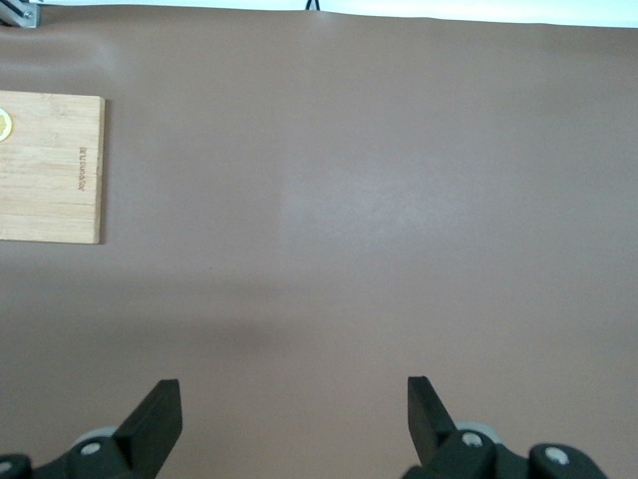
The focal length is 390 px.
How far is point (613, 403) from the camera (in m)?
0.648
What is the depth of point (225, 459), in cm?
64.2
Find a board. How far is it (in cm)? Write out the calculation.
Position in the image: (52, 134)
Endpoints: (47, 241), (52, 94)
Size in the image = sqrt((52 - 47)^2 + (241 - 94)^2) = 147 px
Physical size ≈ 23.5 cm
Depth = focal length * physical size / size in the image = 390 * 23.5 / 147 = 62.3 cm
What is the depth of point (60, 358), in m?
0.635
